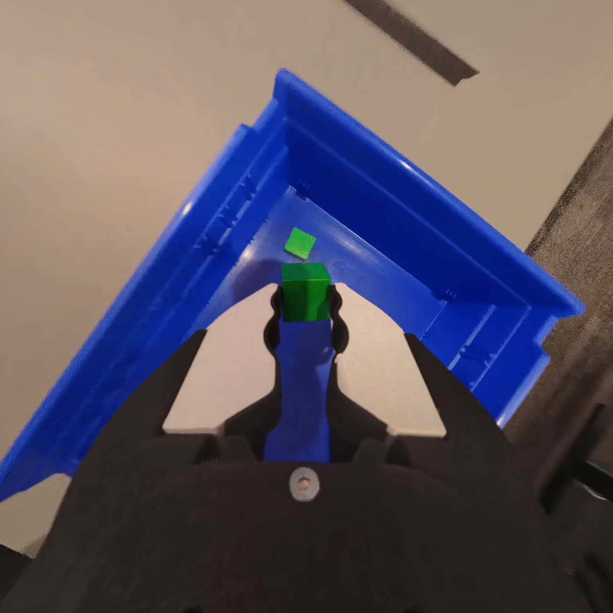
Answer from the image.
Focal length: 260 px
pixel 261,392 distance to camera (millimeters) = 71
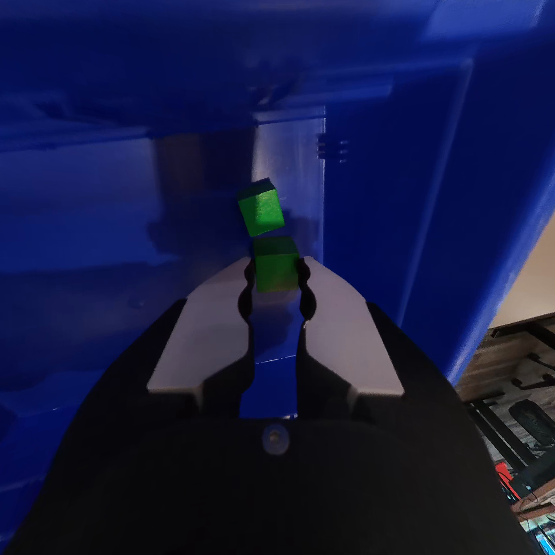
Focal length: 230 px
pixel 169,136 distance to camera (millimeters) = 110
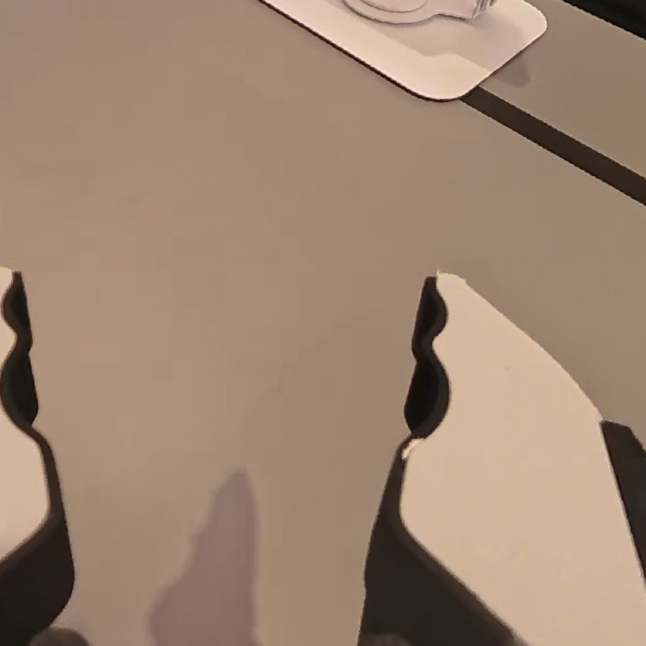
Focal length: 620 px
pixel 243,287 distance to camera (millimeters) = 352
